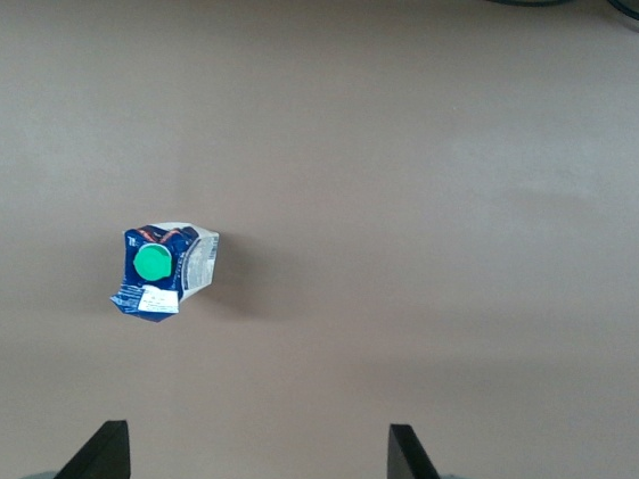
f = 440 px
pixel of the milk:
(x=162, y=274)
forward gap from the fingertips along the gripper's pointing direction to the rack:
not found
